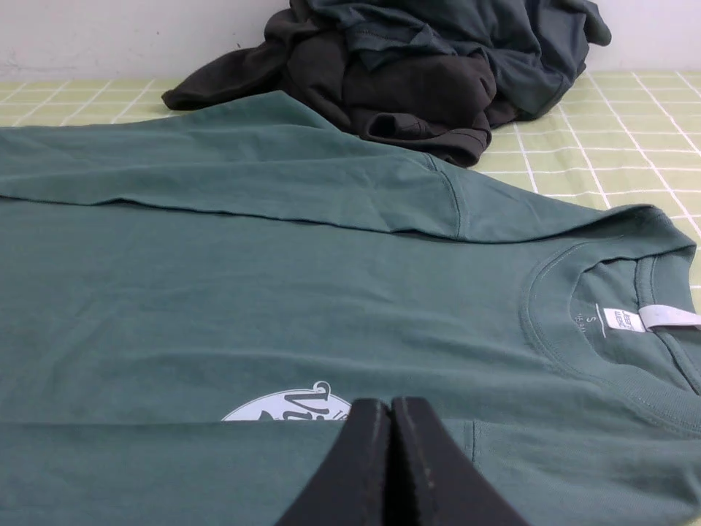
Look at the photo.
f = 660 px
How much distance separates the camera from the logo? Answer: 321 mm
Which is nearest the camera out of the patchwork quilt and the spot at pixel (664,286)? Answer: I don't see any patchwork quilt in this image.
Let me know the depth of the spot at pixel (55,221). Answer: 464 mm
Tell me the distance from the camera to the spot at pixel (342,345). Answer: 353 mm
